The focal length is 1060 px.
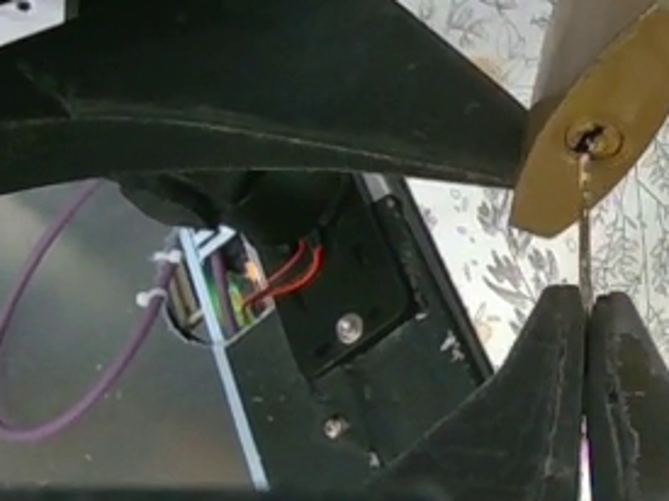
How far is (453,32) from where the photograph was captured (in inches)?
22.98

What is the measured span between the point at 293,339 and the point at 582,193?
402 millimetres

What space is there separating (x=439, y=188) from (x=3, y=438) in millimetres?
304

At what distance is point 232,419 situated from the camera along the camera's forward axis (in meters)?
0.582

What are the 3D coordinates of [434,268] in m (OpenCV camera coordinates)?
(0.052, 0.009, 0.543)

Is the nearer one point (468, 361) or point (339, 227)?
point (468, 361)

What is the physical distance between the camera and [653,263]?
1.534ft

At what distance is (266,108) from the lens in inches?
7.55

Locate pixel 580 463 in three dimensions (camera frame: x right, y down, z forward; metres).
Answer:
(0.021, 0.018, 0.089)

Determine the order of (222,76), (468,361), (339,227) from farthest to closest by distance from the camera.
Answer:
1. (339,227)
2. (468,361)
3. (222,76)

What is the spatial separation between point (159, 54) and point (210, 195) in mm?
310

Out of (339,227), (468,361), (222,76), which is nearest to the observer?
(222,76)

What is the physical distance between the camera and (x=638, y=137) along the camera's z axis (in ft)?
0.529

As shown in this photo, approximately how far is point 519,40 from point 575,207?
396 millimetres

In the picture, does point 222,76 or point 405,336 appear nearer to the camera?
point 222,76

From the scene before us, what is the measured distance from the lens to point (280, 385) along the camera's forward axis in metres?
0.569

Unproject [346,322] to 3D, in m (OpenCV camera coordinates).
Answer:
(0.008, 0.036, 0.548)

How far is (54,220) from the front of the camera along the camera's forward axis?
72.1 centimetres

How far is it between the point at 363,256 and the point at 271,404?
0.291 ft

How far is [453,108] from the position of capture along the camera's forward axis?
199mm

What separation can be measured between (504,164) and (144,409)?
458mm

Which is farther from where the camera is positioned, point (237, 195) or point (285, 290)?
point (285, 290)

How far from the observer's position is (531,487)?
79 mm
